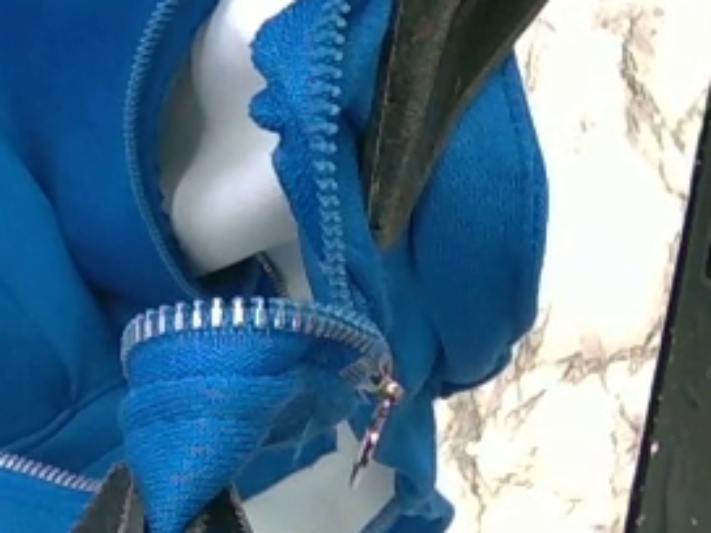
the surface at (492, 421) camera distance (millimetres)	481
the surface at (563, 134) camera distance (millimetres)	569
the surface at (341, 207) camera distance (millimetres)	163
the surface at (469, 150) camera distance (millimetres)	189
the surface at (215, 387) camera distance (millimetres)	124
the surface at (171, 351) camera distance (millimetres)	127
